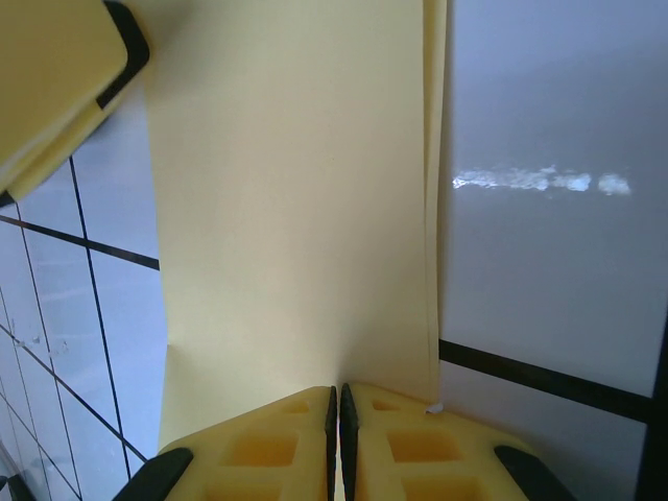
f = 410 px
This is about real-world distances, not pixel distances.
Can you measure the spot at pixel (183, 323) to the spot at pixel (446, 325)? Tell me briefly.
Estimated: 94 mm.

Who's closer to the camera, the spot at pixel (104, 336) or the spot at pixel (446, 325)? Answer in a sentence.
The spot at pixel (446, 325) is closest.

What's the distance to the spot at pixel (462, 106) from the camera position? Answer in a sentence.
I'd estimate 64 mm.

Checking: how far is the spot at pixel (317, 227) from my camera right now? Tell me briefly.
Somewhere near 89 mm.

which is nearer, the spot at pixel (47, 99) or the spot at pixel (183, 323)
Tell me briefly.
the spot at pixel (47, 99)

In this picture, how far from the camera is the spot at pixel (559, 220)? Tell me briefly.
59 mm or so.

